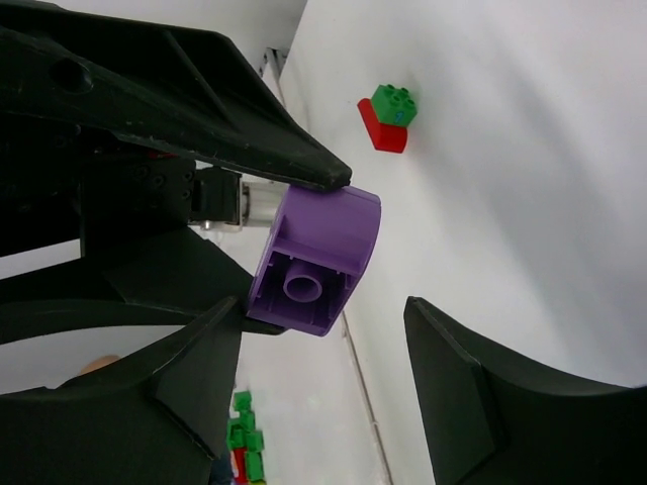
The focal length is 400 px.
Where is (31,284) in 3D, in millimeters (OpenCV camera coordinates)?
(-110, 14, 144)

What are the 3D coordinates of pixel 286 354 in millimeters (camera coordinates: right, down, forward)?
(-70, 170, 631)

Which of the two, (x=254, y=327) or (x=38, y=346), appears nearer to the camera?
(x=254, y=327)

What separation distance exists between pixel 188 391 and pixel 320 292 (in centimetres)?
5.8

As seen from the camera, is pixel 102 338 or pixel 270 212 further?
pixel 102 338

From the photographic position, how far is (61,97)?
0.104 meters

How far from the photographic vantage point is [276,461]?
66.8cm

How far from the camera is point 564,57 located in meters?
0.243

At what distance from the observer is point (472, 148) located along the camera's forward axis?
307mm

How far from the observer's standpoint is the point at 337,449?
0.482 m

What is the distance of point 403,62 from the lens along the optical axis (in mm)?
384

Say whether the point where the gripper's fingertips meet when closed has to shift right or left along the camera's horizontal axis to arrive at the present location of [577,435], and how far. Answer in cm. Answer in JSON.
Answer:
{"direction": "right", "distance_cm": 3.5}

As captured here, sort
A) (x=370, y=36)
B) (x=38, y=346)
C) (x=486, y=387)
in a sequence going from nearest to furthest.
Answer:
(x=486, y=387), (x=370, y=36), (x=38, y=346)

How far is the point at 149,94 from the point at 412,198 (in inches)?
11.38

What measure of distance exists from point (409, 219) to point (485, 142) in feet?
0.334

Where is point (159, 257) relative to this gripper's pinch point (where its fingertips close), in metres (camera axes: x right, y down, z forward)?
(-0.073, -0.017, 0.026)

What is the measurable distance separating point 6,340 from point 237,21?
27.52 inches

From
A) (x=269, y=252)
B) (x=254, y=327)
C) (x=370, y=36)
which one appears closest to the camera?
(x=269, y=252)

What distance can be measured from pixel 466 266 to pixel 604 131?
12.9 cm

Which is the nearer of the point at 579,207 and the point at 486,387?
the point at 486,387

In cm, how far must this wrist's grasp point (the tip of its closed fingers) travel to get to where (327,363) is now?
38.2

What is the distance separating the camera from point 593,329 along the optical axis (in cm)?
22.7

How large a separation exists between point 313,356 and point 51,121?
459 millimetres

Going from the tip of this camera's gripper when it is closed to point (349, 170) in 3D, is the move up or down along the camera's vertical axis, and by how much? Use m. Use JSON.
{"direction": "up", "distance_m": 0.046}

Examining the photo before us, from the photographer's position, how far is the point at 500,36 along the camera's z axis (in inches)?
11.22

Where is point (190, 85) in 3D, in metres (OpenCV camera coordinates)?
(-0.047, -0.054, 0.132)

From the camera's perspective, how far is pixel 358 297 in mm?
453
